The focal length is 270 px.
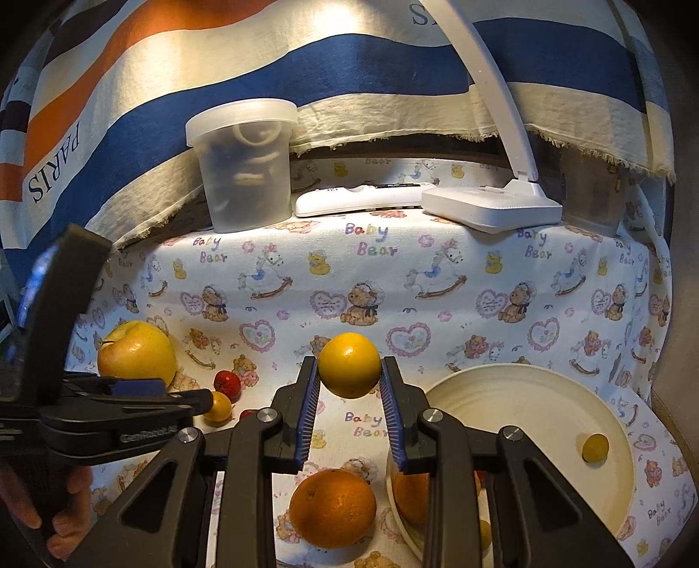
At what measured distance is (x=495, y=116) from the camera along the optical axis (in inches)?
6.61

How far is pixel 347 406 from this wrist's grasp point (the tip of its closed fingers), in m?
0.102

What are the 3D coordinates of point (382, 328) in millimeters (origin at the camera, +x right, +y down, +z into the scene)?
(26, 26, 210)

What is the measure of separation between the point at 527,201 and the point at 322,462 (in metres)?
0.253

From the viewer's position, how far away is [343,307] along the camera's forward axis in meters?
0.207

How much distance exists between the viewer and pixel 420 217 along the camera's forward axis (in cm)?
19.7

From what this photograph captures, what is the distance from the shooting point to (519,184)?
0.204m

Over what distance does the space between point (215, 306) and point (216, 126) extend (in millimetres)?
153

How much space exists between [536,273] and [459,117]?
0.177 m

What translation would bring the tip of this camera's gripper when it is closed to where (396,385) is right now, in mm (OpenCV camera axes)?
(17, -3, -34)

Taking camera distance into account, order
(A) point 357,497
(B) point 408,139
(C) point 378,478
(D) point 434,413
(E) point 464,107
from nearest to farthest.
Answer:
(D) point 434,413 → (A) point 357,497 → (C) point 378,478 → (E) point 464,107 → (B) point 408,139

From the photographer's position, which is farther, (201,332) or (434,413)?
(201,332)

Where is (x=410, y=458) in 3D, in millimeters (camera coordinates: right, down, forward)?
(17, 45, 63)

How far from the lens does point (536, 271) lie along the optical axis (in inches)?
6.96

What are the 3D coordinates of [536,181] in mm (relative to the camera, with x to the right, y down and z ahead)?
(179, -109, 195)

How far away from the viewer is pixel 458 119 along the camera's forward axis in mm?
221

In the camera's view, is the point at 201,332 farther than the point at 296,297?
Yes

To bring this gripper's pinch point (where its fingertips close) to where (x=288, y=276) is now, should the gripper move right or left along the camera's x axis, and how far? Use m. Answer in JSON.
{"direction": "left", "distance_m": 0.047}

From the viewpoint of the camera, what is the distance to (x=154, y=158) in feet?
0.535

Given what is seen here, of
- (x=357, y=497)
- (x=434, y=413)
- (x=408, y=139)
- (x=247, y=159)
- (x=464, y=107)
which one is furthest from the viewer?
(x=408, y=139)

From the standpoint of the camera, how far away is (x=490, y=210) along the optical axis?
149 mm

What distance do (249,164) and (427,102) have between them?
7.74 inches

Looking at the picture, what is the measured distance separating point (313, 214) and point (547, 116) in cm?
22.0

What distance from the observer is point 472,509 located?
0.129 feet

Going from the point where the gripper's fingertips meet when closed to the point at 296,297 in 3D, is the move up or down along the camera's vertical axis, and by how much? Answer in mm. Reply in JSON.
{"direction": "up", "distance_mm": 34}

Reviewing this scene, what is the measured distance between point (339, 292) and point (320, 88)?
18.2 cm

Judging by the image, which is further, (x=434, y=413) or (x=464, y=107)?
(x=464, y=107)
